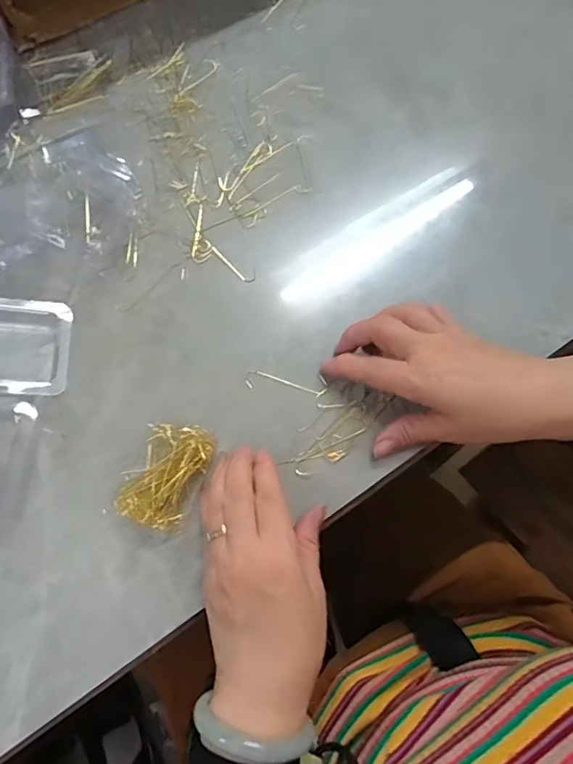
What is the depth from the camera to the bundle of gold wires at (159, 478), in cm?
35.8
